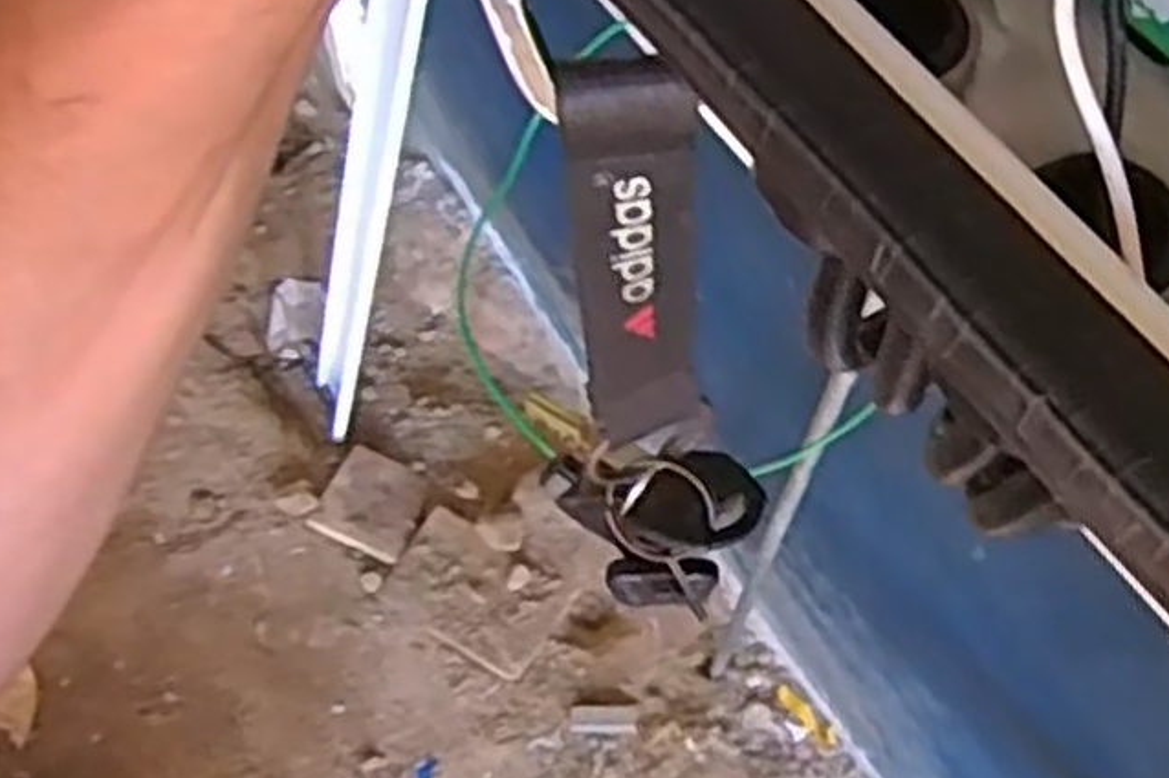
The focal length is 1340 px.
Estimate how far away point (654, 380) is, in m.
0.252
